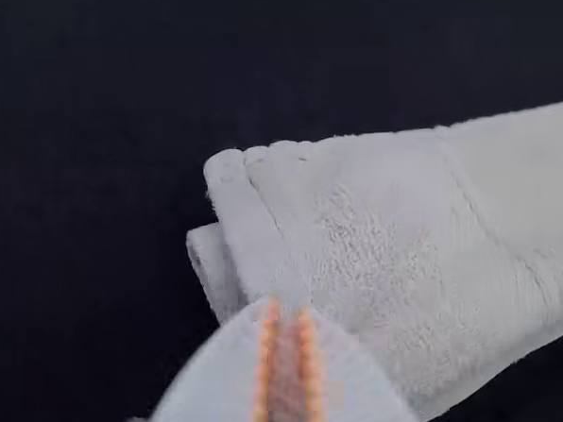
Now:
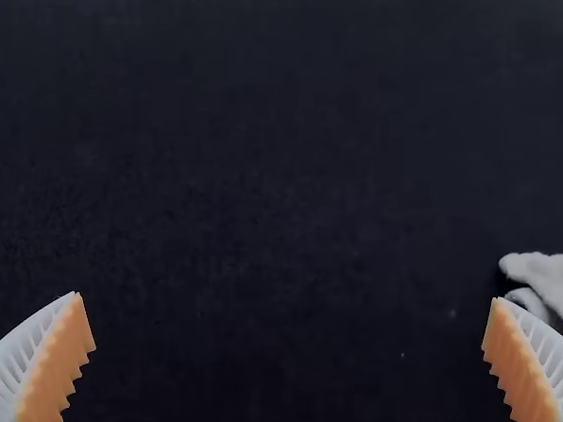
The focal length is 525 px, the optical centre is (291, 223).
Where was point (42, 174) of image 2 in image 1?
out of view
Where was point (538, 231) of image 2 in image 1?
[481, 83]
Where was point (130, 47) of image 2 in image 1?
out of view
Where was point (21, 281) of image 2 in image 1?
out of view
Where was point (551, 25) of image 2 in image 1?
out of view
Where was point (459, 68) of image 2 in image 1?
out of view
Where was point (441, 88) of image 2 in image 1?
out of view
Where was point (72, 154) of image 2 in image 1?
out of view
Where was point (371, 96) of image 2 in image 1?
out of view
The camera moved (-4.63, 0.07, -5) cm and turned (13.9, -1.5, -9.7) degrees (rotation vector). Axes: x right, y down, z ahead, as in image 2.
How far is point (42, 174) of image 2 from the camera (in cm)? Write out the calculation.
In image 1: out of view, so can't triangulate
Depth ≈ 23.7 cm
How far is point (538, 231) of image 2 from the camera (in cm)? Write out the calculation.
In image 1: (481, 83)
Lens distortion: too large to triangulate
Depth ≈ 28.1 cm
